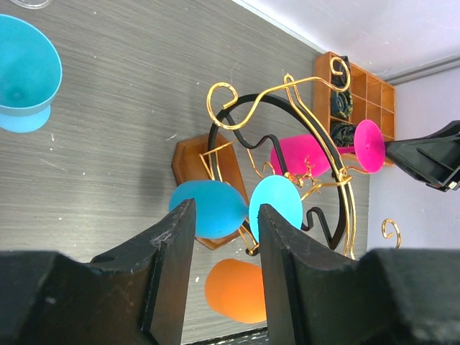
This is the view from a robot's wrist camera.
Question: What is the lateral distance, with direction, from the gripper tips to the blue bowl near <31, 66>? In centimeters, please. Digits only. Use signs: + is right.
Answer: -22.7

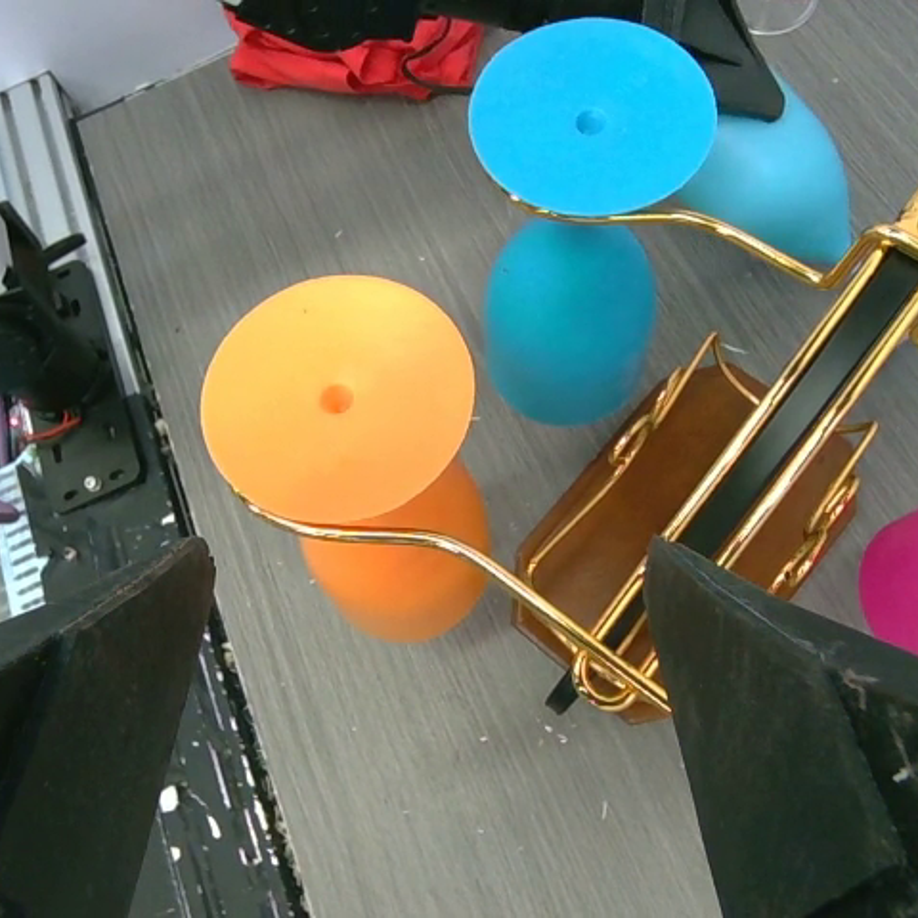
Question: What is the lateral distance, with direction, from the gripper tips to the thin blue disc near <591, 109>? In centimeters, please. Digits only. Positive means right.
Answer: 5.1

